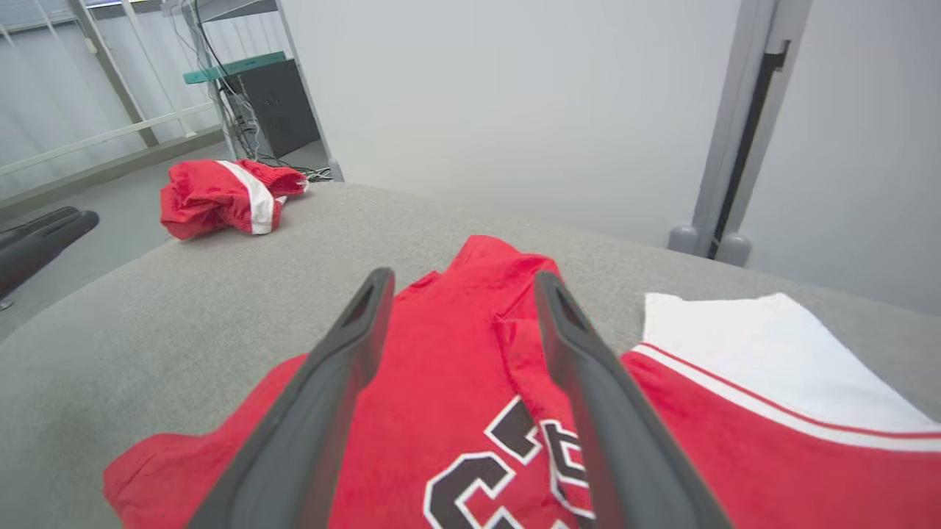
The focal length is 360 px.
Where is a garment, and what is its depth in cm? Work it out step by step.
Location: (220, 193)
Endpoints: (233, 162), (233, 225)
Apparent size = 225 - 162 = 63 px
Real size ≈ 7.7 cm
Depth = focal length * real size / apparent size = 360 * 7.7 / 63 = 44.0 cm
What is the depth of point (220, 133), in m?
2.470
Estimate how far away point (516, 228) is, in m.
0.392
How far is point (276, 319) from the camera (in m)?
0.298
